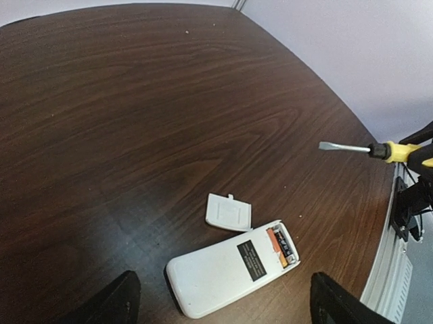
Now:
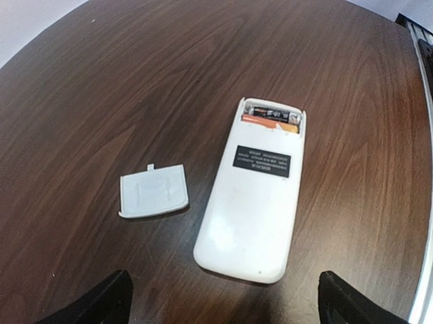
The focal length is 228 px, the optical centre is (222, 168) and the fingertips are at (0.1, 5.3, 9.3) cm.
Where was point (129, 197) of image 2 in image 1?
[212, 210]
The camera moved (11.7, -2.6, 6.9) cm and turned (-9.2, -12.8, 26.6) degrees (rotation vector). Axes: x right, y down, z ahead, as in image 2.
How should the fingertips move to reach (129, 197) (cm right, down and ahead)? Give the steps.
In image 1: (212, 210)
Lens distortion: small
Corrected for the turn = (212, 210) rotated by (9.2, 12.8, -26.6) degrees = (273, 163)
Parallax in x = 273 − 129 = 144 px
Pixels from centre = 273 − 222 = 51 px
Depth = (focal length × move right − pixels from centre × move ahead) ÷ parallax = (228 × 11.7 − 51 × 6.9) ÷ 144 = (2667.6 − 351.9) ÷ 144 = 2315.7 ÷ 144 = 16.1 cm
Right of the camera ≈ -7.0 cm
Down from the camera ≈ 2.2 cm
From the fingertips = (right, down, depth) − fingertips = (-7.0, 2.2, 16.1) − (0.1, 5.3, 9.3) = (-7.1, -3.1, 6.8) cm
Would closing now pinch that exact spot? no
